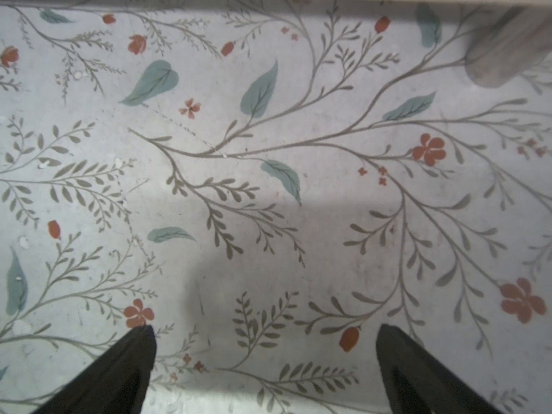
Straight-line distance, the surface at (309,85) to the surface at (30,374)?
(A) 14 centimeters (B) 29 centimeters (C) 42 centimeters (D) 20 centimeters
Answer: D
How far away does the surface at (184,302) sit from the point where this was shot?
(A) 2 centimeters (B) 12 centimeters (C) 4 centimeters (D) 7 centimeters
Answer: B
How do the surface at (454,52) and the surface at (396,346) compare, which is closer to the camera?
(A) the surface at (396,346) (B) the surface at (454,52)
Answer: A
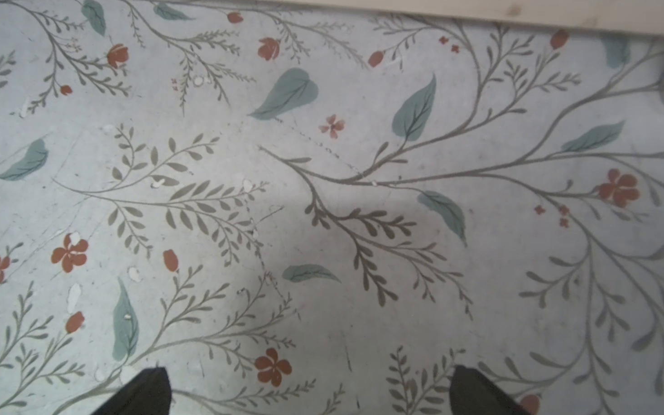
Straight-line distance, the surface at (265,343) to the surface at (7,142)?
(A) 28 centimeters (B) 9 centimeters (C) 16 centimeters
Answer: C
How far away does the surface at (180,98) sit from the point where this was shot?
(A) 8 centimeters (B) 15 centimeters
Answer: B
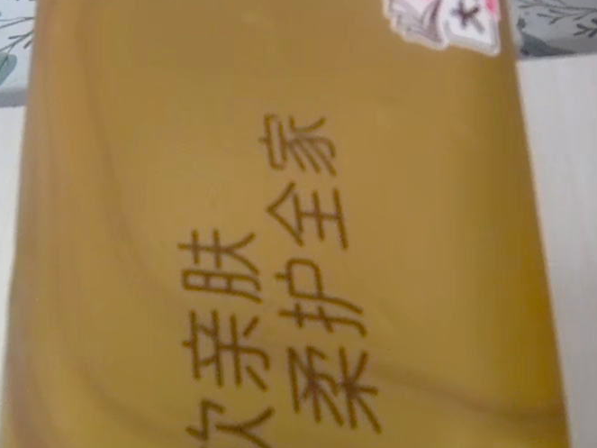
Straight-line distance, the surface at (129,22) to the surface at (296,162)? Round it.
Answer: 3 centimeters.
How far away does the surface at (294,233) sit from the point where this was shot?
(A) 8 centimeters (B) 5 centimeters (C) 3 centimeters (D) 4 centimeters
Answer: A
